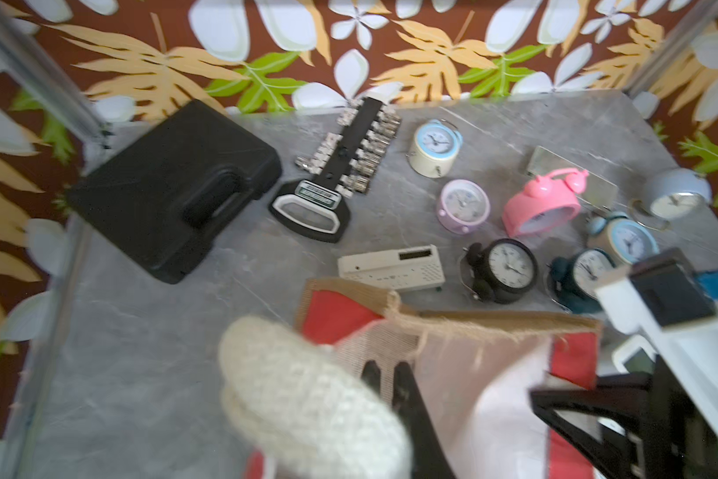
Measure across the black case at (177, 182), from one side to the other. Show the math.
True size ≈ 18.3 cm
Edge pixels: (135, 141), (223, 227)
Apparent size = √((223 - 135)² + (227 - 141)²) = 123 px
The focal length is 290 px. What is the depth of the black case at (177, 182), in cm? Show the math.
Depth = focal length × true size / apparent size = 290 × 18.3 / 123 = 43.1 cm
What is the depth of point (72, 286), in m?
0.413
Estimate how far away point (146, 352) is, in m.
0.379
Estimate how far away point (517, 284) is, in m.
0.440
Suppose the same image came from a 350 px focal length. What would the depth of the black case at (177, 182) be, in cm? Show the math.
Depth = focal length × true size / apparent size = 350 × 18.3 / 123 = 52.1 cm
